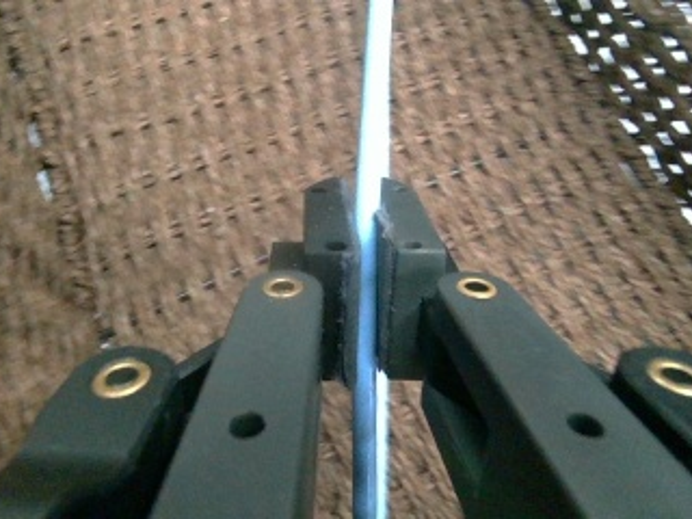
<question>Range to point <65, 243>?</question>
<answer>6.9 inches</answer>
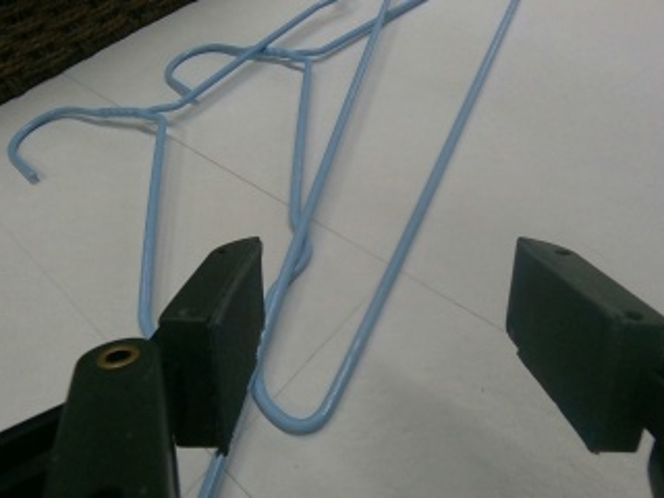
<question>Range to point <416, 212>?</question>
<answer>7.6 inches</answer>
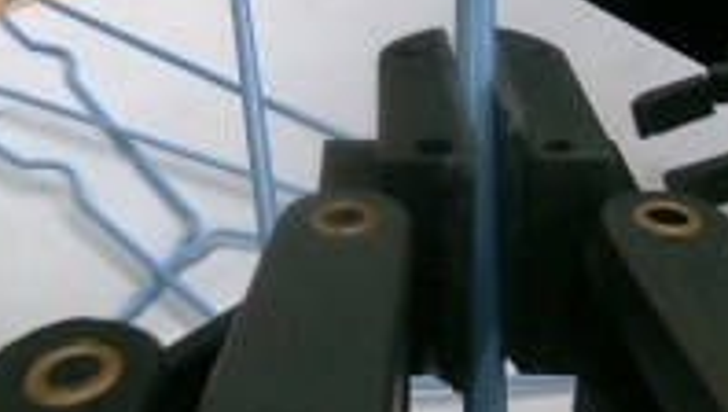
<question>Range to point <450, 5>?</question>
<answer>22.1 inches</answer>
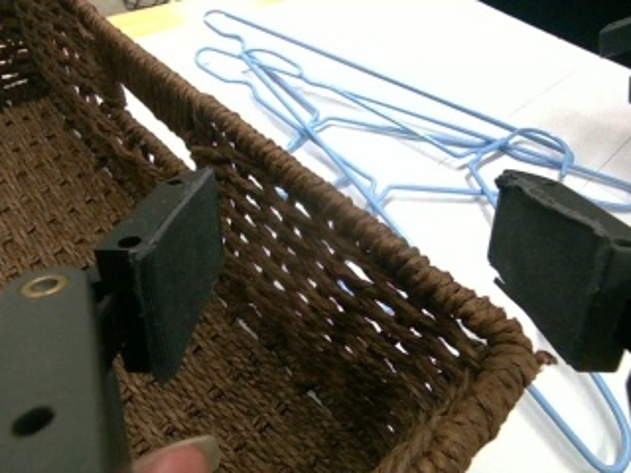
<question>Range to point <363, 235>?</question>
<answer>5.1 inches</answer>
